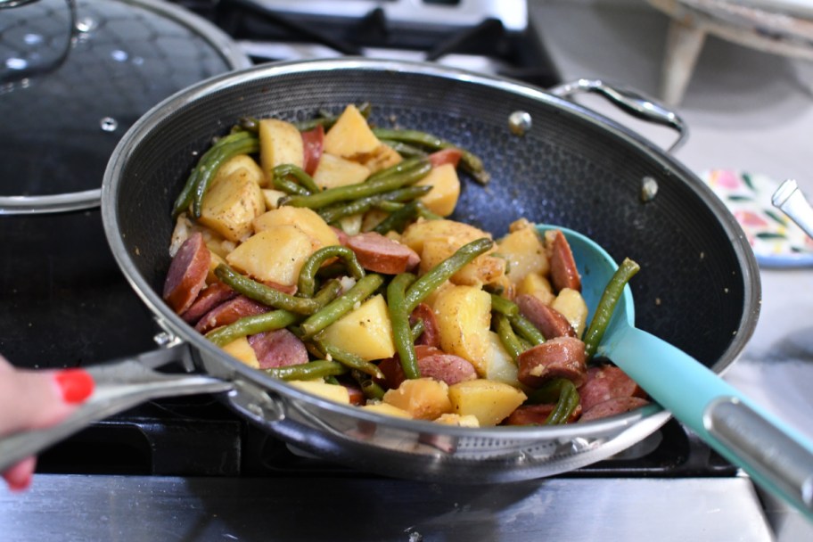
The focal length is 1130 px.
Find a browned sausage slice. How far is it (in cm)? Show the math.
Pixel: (430, 366)
Edges: (378, 367), (473, 366)
Apparent span = sqrt((473 - 378)**2 + (367 - 366)**2) = 95 px
Real span ~ 4.0 cm
Depth = focal length * real span / apparent span = 1130 * 4.0 / 95 = 47.6 cm
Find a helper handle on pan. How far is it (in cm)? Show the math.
Pixel: (628, 104)
Edges: (557, 85), (687, 127)
Apparent span = sqrt((687 - 557)**2 + (127 - 85)**2) = 137 px
Real span ~ 6.8 cm
Depth = focal length * real span / apparent span = 1130 * 6.8 / 137 = 56.1 cm
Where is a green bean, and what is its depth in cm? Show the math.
Pixel: (358, 188)
Edges: (282, 204), (428, 172)
Apparent span = sqrt((428 - 282)**2 + (204 - 172)**2) = 149 px
Real span ~ 7.2 cm
Depth = focal length * real span / apparent span = 1130 * 7.2 / 149 = 54.6 cm
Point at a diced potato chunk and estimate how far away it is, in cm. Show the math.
Pixel: (447, 244)
Edges: (406, 227), (503, 275)
Apparent span = sqrt((503 - 406)**2 + (275 - 227)**2) = 108 px
Real span ~ 4.9 cm
Depth = focal length * real span / apparent span = 1130 * 4.9 / 108 = 51.3 cm
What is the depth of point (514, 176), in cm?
59.6
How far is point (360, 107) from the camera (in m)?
0.571
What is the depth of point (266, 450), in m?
0.485
